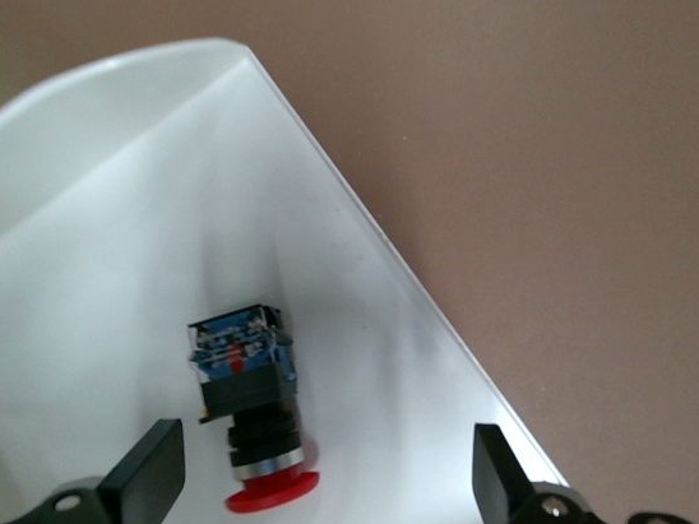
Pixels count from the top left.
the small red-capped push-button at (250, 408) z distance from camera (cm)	19.9
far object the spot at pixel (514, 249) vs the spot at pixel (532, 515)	spot at pixel (514, 249)
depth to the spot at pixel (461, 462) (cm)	20.7
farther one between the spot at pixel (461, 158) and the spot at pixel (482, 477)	spot at pixel (461, 158)
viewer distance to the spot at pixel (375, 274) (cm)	22.8
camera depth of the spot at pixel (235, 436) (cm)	19.8
